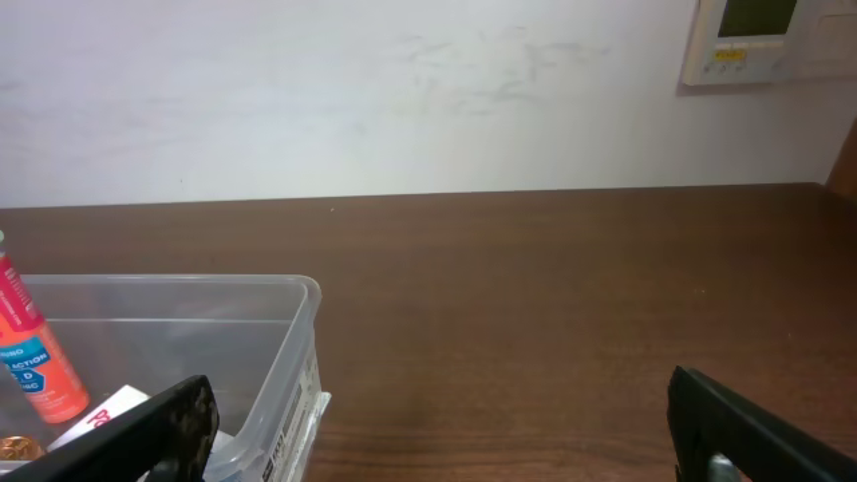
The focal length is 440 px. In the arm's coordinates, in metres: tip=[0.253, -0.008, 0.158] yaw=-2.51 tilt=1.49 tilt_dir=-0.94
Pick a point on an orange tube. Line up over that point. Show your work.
Orange tube: pixel (32, 355)
Where the gripper would land: below the image
Error right in the image ≈ -0.255 m
Error up in the image ≈ 0.137 m
Image right, in the arm's axes = (cos(yaw), sin(yaw)) = (cos(-2.51), sin(-2.51)) = (-0.807, -0.590)
Image up, in the arm's axes = (-sin(yaw), cos(yaw)) = (0.590, -0.807)
Move = error right × image right + error up × image up = -0.255 × (-0.807, -0.590) + 0.137 × (0.590, -0.807) = (0.287, 0.040) m
Target = tip + move = (0.253, -0.008) + (0.287, 0.040) = (0.540, 0.032) m
Length of the move = √(0.287² + 0.040²) = 0.290 m
Lined up already (within 0.02 m)? 0.290 ≥ 0.02, so no
